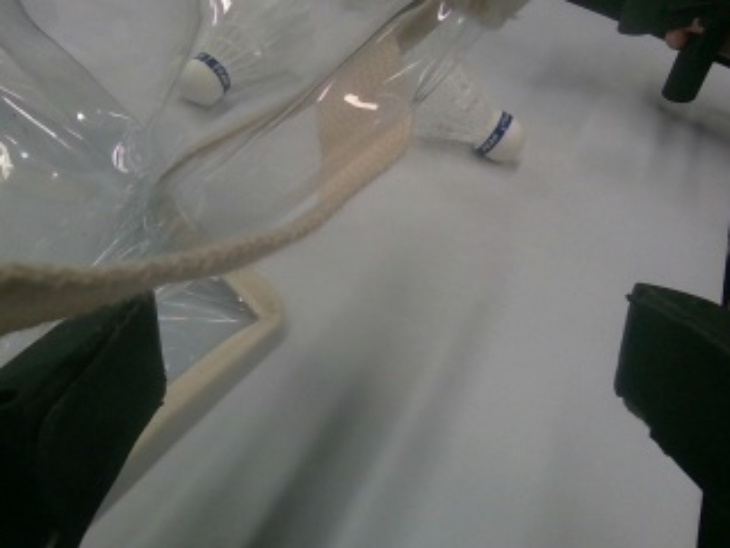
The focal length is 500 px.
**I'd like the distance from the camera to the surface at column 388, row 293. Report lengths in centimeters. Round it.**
It's 21 centimeters away.

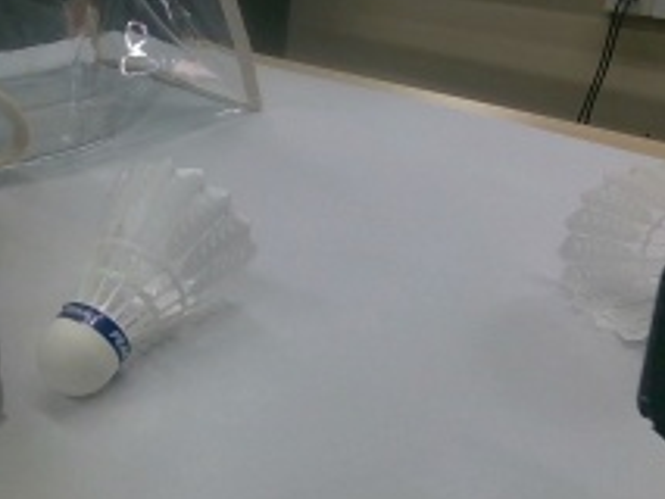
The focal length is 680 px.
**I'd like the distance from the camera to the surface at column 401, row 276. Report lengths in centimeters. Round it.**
It's 29 centimeters away.

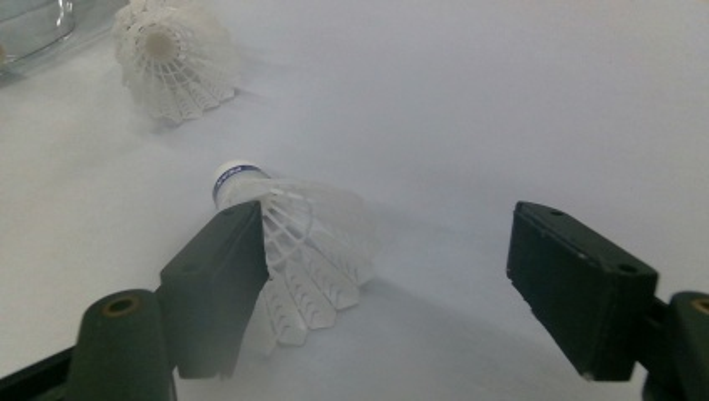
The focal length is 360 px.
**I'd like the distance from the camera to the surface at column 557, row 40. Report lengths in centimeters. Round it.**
It's 24 centimeters away.

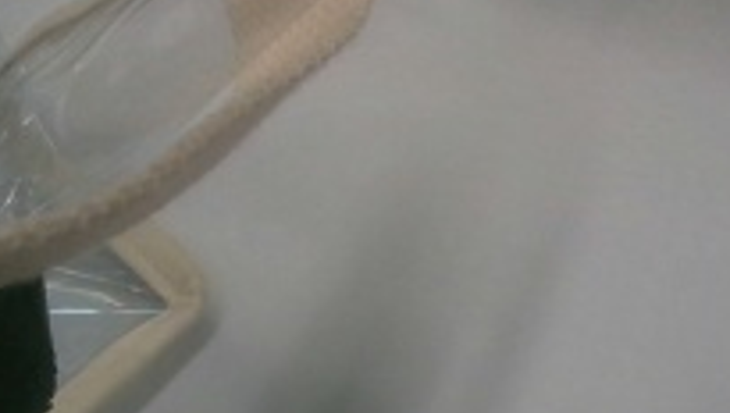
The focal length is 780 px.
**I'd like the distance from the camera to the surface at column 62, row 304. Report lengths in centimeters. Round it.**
It's 16 centimeters away.

